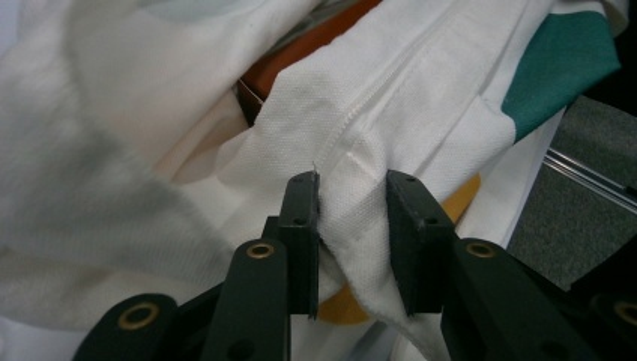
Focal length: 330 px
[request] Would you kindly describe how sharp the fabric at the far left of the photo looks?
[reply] Soft and somewhat blurry
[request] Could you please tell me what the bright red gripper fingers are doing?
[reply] The gripper fingers are actually black, and they are positioned on either side of a fold of white fabric.
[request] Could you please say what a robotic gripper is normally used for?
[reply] Grasping and holding objects
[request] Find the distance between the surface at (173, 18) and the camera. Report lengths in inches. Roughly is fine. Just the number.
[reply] 6
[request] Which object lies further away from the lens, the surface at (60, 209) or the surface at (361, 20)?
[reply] surface at (361, 20)
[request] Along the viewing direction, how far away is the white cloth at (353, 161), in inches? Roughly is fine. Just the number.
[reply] 4
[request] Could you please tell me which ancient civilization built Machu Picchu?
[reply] The Inca
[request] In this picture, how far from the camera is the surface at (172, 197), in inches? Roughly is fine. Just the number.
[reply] 4
